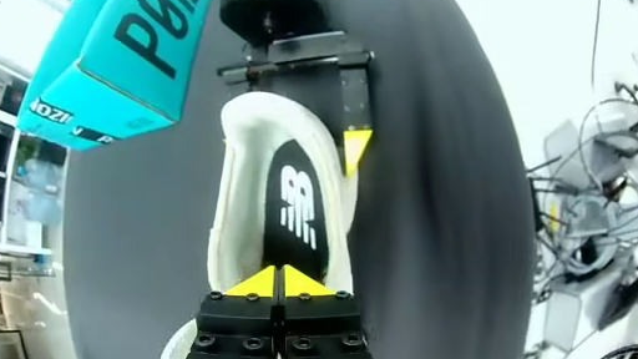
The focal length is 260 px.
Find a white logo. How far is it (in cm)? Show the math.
Pixel: (295, 182)
Edge pixels: (295, 169), (298, 236)
Size in the image = sqrt((298 - 295)^2 + (236 - 169)^2) = 67 px
Real size: about 5.0 cm
Distance from the camera = focal length * real size / size in the image = 260 * 5.0 / 67 = 19.4 cm
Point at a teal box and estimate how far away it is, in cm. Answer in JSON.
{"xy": [110, 82], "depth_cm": 20.9}
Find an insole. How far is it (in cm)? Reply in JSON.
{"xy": [295, 238], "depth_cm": 18.7}
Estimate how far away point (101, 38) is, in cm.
19.1
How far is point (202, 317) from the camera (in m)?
0.07
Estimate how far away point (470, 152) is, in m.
0.19
